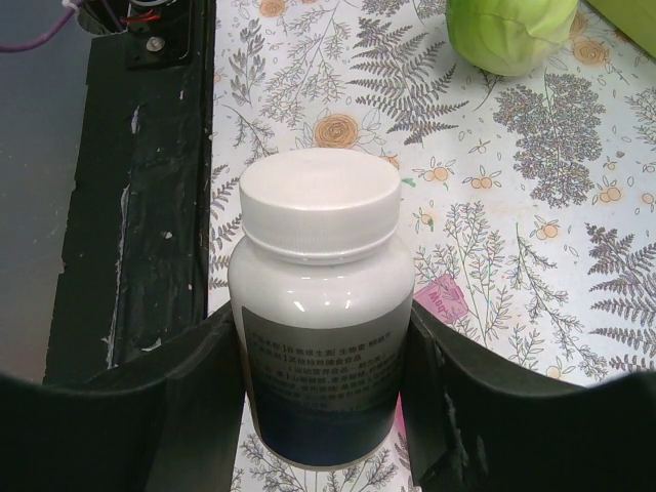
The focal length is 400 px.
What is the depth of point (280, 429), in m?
0.115
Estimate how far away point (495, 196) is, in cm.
31.9
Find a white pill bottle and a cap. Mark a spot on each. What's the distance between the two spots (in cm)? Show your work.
White pill bottle: at (322, 271), depth ≈ 9.0 cm
Cap: at (313, 202), depth ≈ 8.4 cm
Gap across the image ≈ 1.5 cm
Depth gap = 9.0 - 8.4 = 0.6 cm
Distance = sqrt(gap across the image^2 + depth gap^2) = sqrt(1.5^2 + 0.6^2) = 1.6 cm
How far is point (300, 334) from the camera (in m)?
0.092
